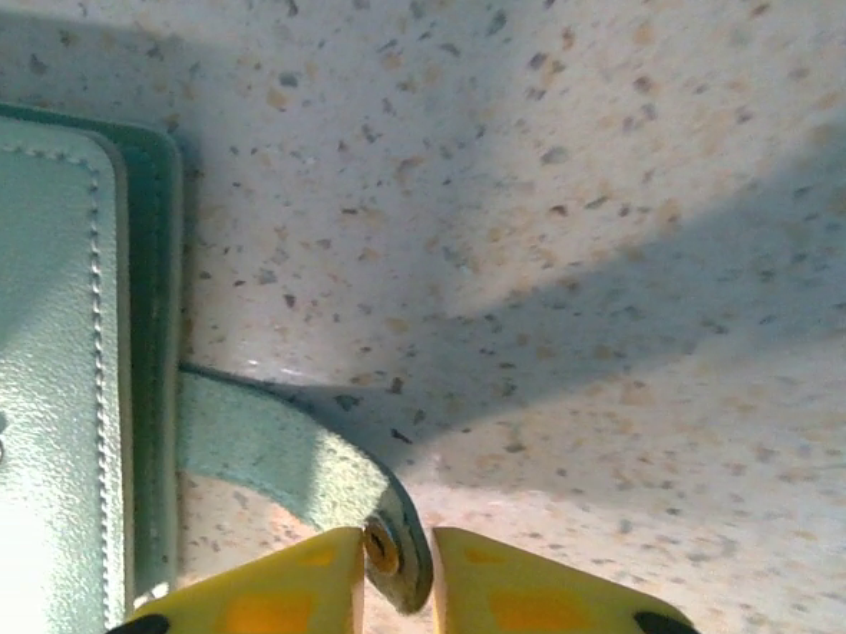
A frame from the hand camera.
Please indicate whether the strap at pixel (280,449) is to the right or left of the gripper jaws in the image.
Left.
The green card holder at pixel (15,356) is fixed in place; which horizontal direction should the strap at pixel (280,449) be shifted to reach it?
Left.
